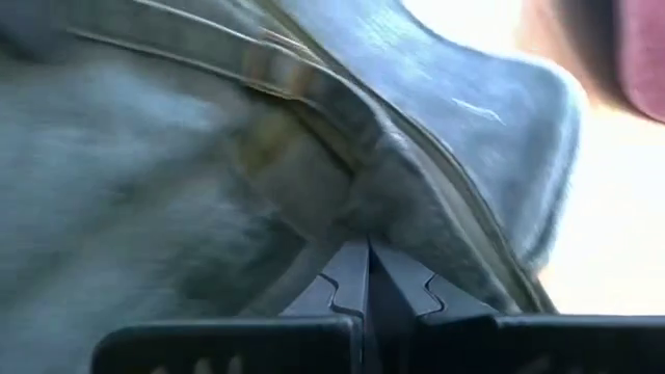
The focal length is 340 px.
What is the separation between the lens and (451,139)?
129mm

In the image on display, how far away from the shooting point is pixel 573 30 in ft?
0.709

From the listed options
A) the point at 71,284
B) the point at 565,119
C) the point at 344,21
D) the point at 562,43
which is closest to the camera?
the point at 71,284

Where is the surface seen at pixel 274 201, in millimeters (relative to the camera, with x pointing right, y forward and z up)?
(-22, 121, -5)

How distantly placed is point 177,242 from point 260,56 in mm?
74

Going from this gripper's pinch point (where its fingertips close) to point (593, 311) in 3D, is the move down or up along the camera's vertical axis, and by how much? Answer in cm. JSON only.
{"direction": "down", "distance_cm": 3.3}

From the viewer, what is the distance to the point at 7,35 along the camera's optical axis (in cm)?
12.2

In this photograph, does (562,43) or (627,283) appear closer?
(627,283)

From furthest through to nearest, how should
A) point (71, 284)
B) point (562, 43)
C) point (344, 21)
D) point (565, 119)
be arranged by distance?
point (562, 43), point (344, 21), point (565, 119), point (71, 284)

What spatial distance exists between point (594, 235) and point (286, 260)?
0.143 metres

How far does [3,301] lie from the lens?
0.097 metres

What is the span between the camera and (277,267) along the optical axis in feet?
0.375

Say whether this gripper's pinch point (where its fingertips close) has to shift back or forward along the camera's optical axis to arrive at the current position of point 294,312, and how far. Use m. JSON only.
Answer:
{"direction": "back", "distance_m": 0.050}

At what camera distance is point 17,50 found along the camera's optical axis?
12.4 cm

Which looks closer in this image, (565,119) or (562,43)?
(565,119)

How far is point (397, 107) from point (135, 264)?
10.7 cm

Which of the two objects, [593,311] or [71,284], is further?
[593,311]

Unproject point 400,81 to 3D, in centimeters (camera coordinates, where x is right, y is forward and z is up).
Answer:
(2.7, 14.1, 4.5)

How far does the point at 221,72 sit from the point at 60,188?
69 millimetres

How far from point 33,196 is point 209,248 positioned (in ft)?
0.192

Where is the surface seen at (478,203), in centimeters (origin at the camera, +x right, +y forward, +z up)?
(4.6, 11.0, -0.5)

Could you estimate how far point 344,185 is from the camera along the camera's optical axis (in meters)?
0.124

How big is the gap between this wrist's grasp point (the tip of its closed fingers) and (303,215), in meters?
0.026

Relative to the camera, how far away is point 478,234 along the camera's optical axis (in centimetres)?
10.6

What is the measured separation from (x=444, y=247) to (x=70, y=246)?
4.59 inches

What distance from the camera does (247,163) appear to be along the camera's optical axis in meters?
0.125

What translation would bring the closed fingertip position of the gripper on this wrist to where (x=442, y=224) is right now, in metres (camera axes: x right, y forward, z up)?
(0.021, -0.007, 0.007)
